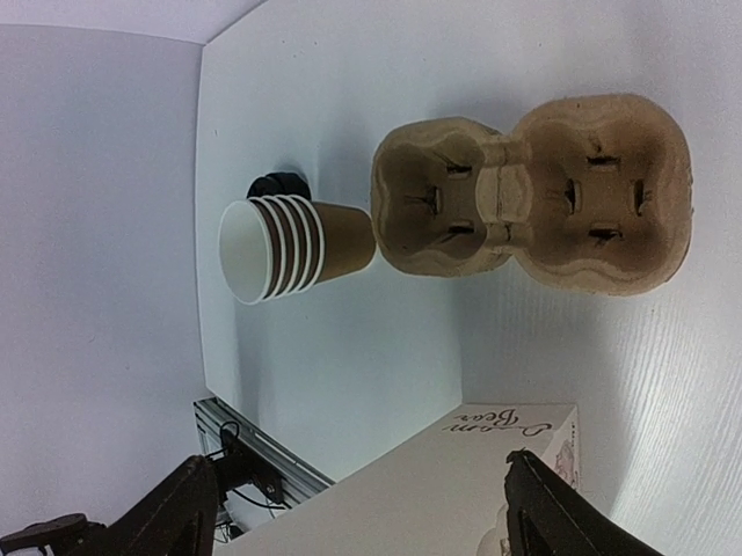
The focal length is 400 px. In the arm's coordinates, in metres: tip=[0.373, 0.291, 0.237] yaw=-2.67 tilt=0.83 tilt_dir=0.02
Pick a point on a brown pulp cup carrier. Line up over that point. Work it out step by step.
Brown pulp cup carrier: at (533, 191)
Going straight down, the gripper lands at: (587, 314)
Offset right in the image ≈ -0.016 m
Offset up in the image ≈ 0.083 m
Image right, in the arm's axes = (cos(yaw), sin(yaw)) = (cos(-2.67), sin(-2.67)) = (-0.891, -0.454)
Image up, in the arm's axes = (-sin(yaw), cos(yaw)) = (0.454, -0.891)
Move = offset right × image right + offset up × image up = -0.016 × (-0.891, -0.454) + 0.083 × (0.454, -0.891) = (0.052, -0.067) m
New position = tip + move = (0.373, 0.291) + (0.052, -0.067) = (0.425, 0.224) m
Length of the move = √(0.052² + (-0.067)²) = 0.085 m
Lined up already (within 0.02 m)? 0.085 ≥ 0.02, so no
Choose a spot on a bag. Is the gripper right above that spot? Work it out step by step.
Bag: at (464, 487)
Going straight down, the gripper lands at: (587, 314)
Offset right in the image ≈ -0.015 m
Offset up in the image ≈ -0.063 m
Image right, in the arm's axes = (cos(yaw), sin(yaw)) = (cos(-2.67), sin(-2.67)) = (-0.891, -0.454)
Image up, in the arm's axes = (-sin(yaw), cos(yaw)) = (0.454, -0.891)
Move = offset right × image right + offset up × image up = -0.015 × (-0.891, -0.454) + (-0.063) × (0.454, -0.891) = (-0.015, 0.063) m
New position = tip + move = (0.373, 0.291) + (-0.015, 0.063) = (0.358, 0.354) m
Length of the move = √((-0.015)² + 0.063²) = 0.065 m
Lined up (within 0.02 m)? 0.065 ≥ 0.02, so no
